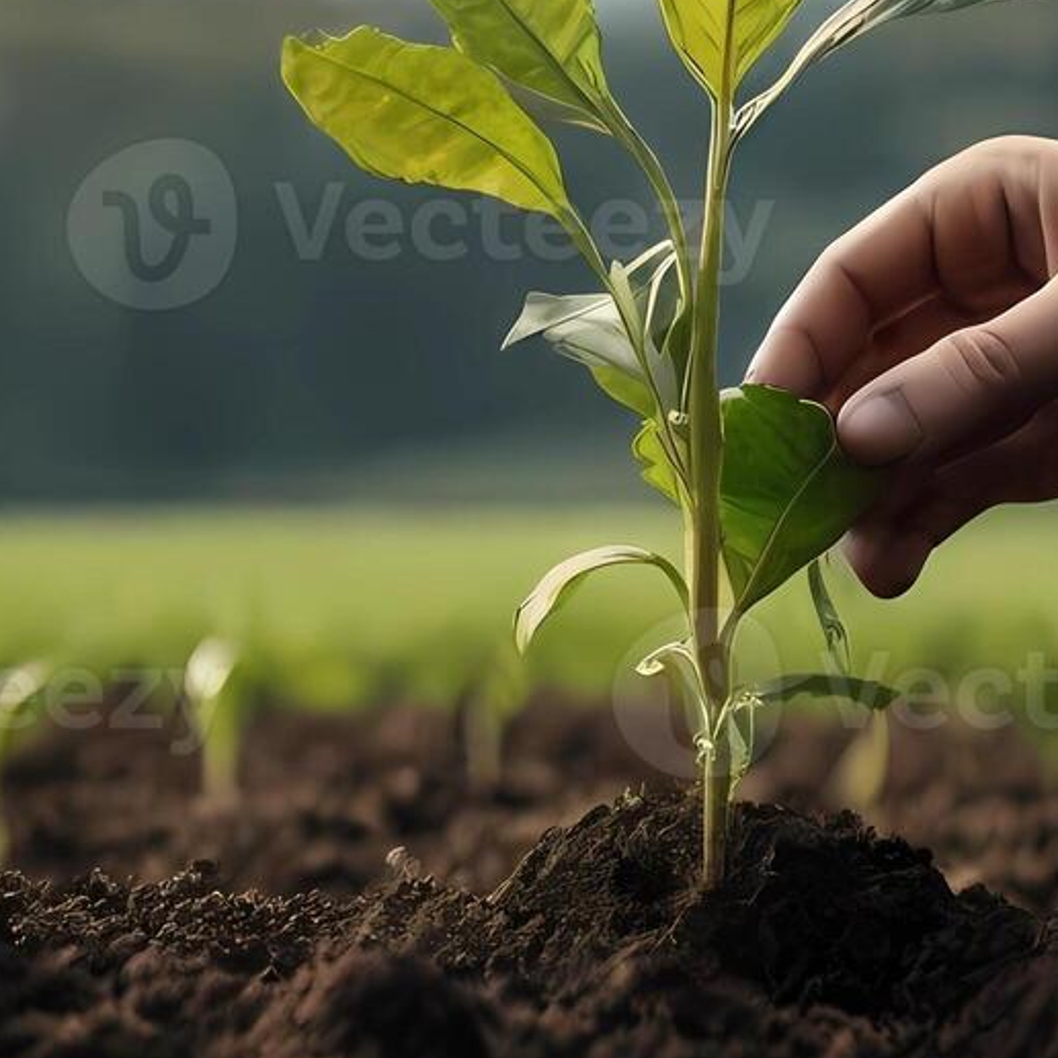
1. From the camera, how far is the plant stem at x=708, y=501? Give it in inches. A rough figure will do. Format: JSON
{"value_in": 19}
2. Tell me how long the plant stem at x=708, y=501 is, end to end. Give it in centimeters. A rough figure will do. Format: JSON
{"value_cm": 17}
